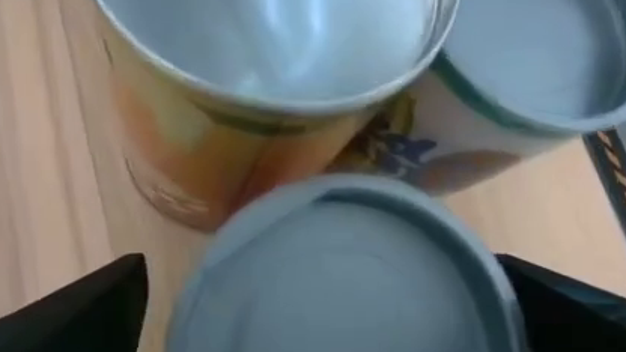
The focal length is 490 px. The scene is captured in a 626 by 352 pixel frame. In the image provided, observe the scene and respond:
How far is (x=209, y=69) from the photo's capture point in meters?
0.077

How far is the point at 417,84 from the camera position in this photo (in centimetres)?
10.9

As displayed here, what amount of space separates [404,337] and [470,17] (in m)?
0.072

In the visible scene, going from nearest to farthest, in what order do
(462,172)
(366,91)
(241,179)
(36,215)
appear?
1. (366,91)
2. (241,179)
3. (462,172)
4. (36,215)

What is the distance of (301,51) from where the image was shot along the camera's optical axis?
3.15 inches

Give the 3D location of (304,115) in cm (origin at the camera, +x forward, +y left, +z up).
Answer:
(7.7, 0.1, 0.9)

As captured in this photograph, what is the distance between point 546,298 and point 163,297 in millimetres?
151

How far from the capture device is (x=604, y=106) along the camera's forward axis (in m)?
0.115

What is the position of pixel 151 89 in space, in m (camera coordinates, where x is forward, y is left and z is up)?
(0.080, 0.027, 0.014)

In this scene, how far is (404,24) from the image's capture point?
0.087 meters

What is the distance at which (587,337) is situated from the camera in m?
0.080

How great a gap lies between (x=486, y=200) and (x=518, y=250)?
0.022m

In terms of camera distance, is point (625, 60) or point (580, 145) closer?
point (625, 60)

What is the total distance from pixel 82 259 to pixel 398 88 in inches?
6.37

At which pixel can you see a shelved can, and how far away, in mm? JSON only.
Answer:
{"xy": [349, 321], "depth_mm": 87}

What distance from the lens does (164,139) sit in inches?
3.71

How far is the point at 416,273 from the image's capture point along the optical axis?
0.092 metres

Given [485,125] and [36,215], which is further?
[36,215]
